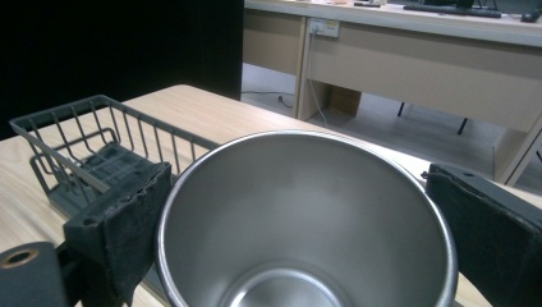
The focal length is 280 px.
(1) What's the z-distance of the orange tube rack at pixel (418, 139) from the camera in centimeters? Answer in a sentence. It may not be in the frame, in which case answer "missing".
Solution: missing
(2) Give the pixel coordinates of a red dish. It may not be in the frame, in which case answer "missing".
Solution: missing
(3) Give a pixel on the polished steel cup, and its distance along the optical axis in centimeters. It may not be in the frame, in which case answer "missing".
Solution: (307, 224), 11.3 centimetres
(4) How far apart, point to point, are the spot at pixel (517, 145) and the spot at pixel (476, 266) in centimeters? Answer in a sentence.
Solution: The distance of the spot at pixel (517, 145) from the spot at pixel (476, 266) is about 171.1 centimetres.
